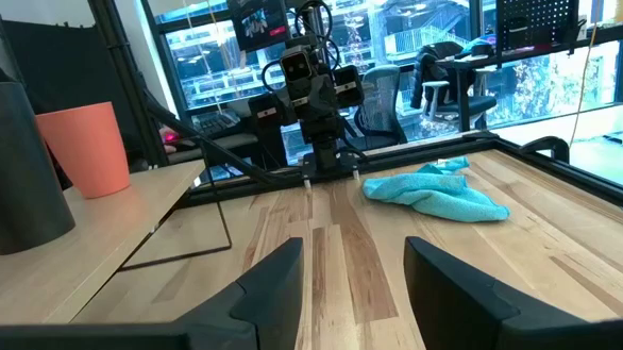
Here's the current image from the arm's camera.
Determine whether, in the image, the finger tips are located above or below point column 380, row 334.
The finger tips appear above point column 380, row 334 in the image.
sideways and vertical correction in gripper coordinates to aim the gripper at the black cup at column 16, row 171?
In the gripper's frame, pointing the fingers straight at the black cup at column 16, row 171 calls for a shift of 25.6 centimeters to the left and 2.5 centimeters down.
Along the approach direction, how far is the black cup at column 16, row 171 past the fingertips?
That'd be 16.3 centimeters.
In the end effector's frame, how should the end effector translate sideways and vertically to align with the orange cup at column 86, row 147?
It's 27.9 centimeters to the left and 3.2 centimeters down.
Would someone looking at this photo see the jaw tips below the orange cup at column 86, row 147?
Yes.
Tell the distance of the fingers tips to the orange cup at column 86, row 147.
39.8 centimeters.
